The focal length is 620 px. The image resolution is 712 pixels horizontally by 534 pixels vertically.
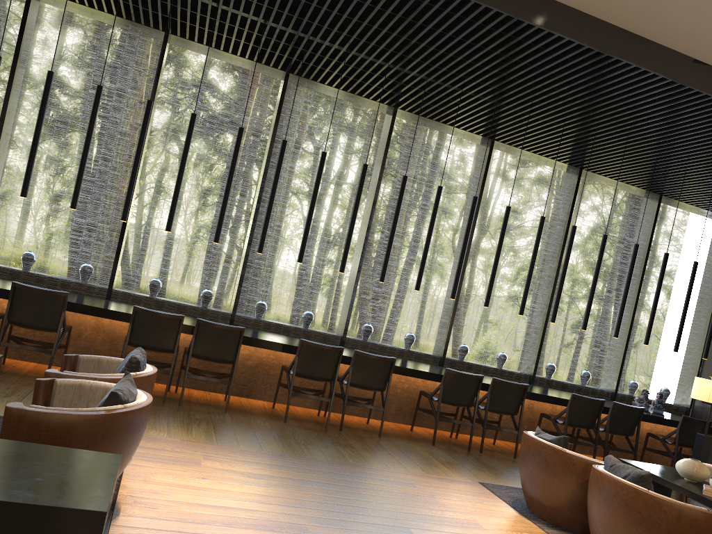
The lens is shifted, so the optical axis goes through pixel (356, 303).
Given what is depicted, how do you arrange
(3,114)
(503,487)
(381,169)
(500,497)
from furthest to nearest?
1. (381,169)
2. (3,114)
3. (503,487)
4. (500,497)

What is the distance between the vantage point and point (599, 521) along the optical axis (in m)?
3.92

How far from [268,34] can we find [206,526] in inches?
222

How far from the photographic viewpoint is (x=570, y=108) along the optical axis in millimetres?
6917

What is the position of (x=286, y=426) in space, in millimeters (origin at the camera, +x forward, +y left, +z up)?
(5848, 657, -1170)

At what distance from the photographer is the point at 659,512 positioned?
11.9ft

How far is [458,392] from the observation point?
21.8ft

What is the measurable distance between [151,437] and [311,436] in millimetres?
1612

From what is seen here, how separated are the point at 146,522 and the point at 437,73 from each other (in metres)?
5.49

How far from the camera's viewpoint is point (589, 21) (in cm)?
535

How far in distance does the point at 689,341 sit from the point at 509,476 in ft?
19.0

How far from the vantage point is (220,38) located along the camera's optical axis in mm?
7525

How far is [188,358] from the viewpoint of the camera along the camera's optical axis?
19.5 ft

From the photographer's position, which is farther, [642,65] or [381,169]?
[381,169]

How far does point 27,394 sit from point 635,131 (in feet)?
22.7

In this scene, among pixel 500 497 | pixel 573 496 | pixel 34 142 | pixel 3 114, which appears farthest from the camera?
pixel 3 114

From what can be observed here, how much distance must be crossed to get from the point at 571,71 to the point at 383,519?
15.0 feet

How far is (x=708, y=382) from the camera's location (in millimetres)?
5757

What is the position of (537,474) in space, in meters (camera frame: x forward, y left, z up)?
(4.60, -1.36, -1.28)

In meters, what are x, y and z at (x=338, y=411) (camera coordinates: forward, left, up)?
(7.06, 0.20, -1.24)

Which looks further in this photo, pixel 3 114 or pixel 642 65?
pixel 3 114

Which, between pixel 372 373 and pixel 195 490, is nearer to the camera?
pixel 195 490

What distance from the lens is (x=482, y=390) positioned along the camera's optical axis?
7181mm
